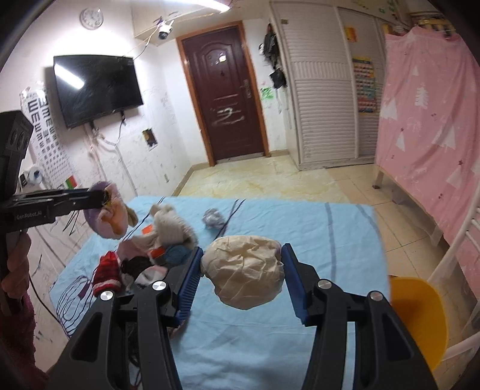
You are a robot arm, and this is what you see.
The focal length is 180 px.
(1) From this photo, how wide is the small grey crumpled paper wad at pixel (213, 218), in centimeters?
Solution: The real-world width of the small grey crumpled paper wad at pixel (213, 218) is close to 3.1 centimeters.
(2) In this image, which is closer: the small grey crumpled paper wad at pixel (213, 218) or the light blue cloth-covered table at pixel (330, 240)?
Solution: Measured from the camera, the closer of the small grey crumpled paper wad at pixel (213, 218) and the light blue cloth-covered table at pixel (330, 240) is the light blue cloth-covered table.
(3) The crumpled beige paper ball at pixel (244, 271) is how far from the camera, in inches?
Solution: From where the picture was taken, the crumpled beige paper ball at pixel (244, 271) is about 3.8 inches away.
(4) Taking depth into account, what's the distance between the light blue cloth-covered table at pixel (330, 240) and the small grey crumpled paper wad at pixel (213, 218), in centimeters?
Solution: The 3D distance between the light blue cloth-covered table at pixel (330, 240) and the small grey crumpled paper wad at pixel (213, 218) comes to 17.9 centimeters.
